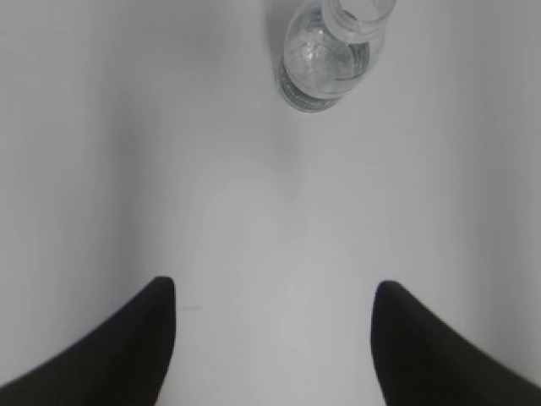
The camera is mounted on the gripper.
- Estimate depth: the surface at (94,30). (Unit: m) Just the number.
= 0.362
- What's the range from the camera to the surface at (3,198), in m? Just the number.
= 0.359
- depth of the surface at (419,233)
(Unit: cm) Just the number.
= 37.3
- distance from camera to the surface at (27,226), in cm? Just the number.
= 36.0
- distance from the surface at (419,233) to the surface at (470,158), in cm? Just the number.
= 8.1
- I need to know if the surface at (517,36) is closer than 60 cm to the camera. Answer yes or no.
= yes
